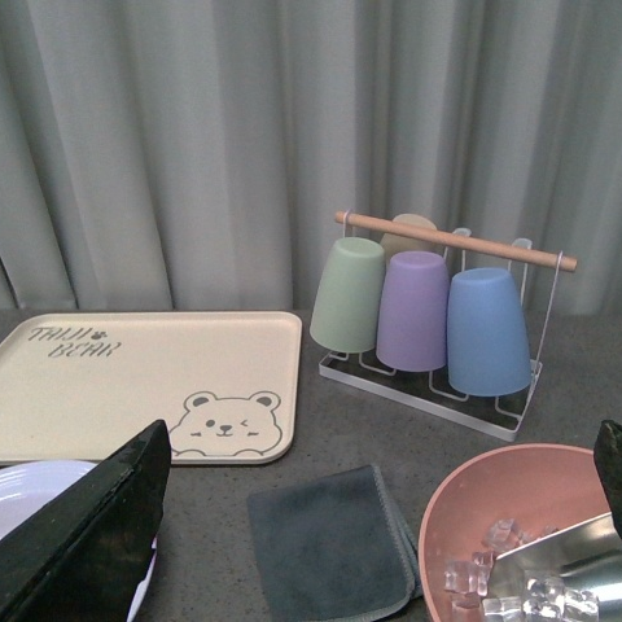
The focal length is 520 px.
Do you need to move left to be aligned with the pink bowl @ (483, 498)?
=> No
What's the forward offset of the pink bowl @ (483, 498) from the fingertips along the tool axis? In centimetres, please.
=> 18.6 cm
